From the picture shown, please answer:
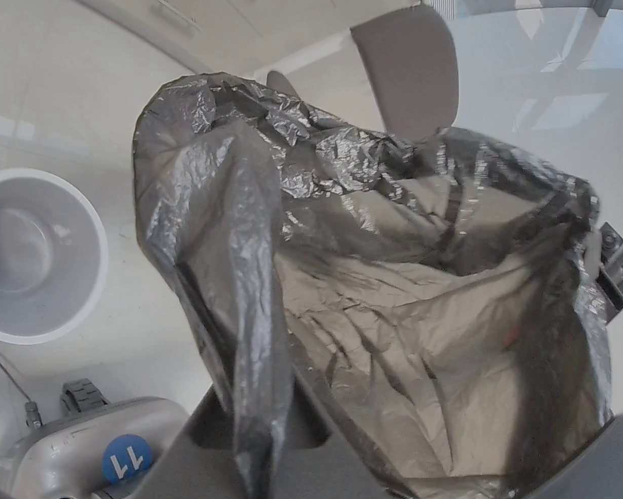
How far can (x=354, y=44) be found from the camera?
0.44 metres

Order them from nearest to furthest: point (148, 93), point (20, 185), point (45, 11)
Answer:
point (20, 185), point (45, 11), point (148, 93)

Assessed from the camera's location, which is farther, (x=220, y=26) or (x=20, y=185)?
(x=220, y=26)

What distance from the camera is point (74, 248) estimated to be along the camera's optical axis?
34.5 cm

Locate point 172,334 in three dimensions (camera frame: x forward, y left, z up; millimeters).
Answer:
(717, 407, -270)

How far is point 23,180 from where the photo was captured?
0.20 meters

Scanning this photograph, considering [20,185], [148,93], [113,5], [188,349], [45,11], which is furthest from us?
[188,349]

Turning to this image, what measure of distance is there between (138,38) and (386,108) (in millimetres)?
764

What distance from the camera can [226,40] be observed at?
0.58 meters

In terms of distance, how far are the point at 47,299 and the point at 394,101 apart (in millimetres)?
840

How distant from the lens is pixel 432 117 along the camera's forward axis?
2.003 feet

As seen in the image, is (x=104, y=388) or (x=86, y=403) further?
(x=104, y=388)

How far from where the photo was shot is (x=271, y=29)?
56.9 cm

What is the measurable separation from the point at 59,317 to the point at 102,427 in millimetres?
207

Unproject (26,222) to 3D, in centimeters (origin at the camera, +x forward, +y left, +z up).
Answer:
(32.5, 55.3, 3.2)

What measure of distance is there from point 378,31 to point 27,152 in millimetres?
755

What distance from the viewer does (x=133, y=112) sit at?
557 millimetres

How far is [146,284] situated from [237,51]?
74.8 centimetres

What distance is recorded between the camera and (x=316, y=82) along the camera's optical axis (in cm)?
82.6

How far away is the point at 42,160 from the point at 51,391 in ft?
1.70

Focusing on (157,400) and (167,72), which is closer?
(157,400)

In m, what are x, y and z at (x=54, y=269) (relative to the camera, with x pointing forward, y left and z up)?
(0.372, 0.504, -0.061)

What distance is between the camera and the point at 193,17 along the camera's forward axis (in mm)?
472
